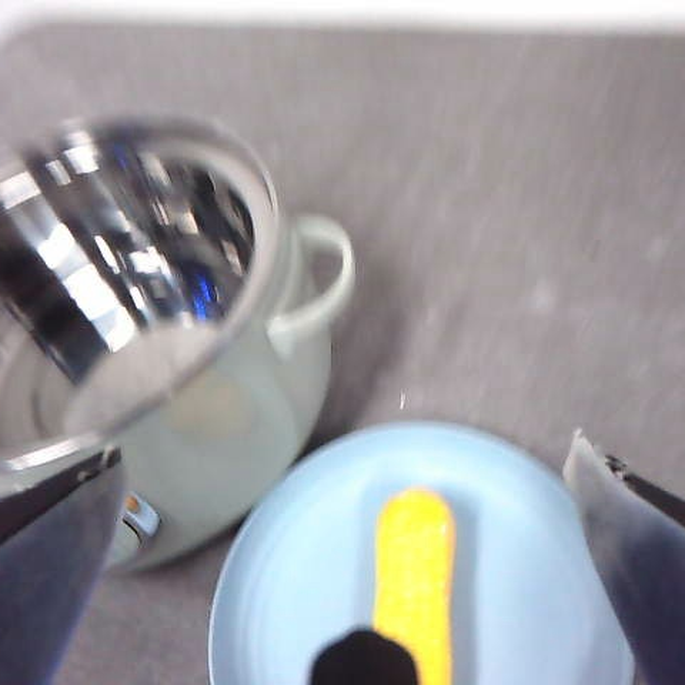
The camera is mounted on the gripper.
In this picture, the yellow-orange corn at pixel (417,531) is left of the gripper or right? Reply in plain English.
Right!

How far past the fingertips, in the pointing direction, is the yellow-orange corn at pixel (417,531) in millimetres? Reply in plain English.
About 145 mm.

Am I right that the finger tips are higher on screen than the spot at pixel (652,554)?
Yep.

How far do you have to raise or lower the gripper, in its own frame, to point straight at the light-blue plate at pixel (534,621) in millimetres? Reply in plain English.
Looks like 170 mm down.

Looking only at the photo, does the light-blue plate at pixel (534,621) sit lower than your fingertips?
Yep.

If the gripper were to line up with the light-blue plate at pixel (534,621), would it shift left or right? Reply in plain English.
The answer is right.

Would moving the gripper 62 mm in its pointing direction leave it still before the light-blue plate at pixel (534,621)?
yep

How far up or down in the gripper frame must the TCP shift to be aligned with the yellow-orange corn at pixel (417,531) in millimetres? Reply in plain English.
It's 129 mm down.

